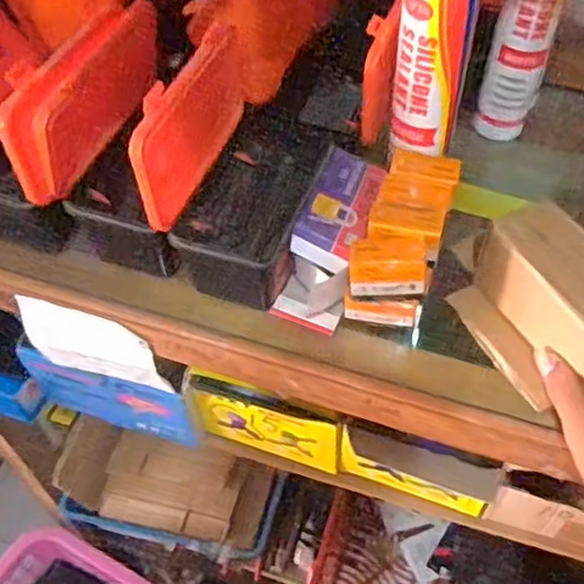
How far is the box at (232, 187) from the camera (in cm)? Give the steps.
Endpoints: (143, 104), (291, 266)
Real size ≈ 15.9 cm
Size in pixels = √((291 − 143)² + (266 − 104)²) = 219 px
Focal length ≈ 680 px
Depth = focal length × real size / size in pixels = 680 × 15.9 / 219 = 49.4 cm
